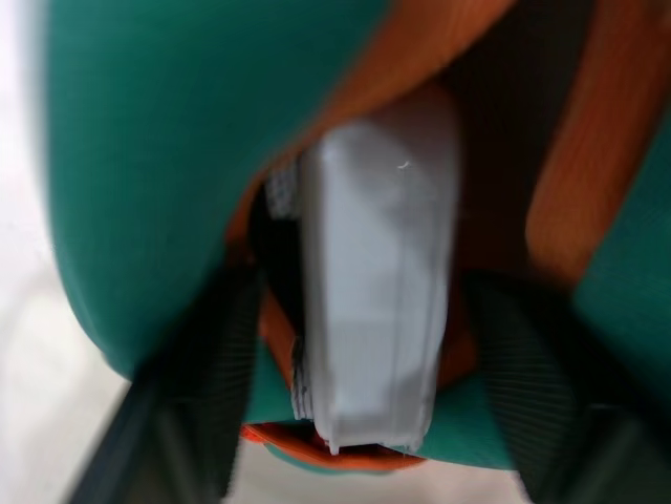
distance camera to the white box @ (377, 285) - 80 millimeters.
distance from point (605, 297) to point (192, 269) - 66 millimeters.
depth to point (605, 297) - 65 millimeters.
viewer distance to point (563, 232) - 69 millimeters.
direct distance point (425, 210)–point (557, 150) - 23 millimeters.
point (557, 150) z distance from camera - 67 millimeters.
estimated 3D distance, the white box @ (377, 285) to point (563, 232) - 34 millimeters.
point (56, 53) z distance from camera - 64 millimeters.
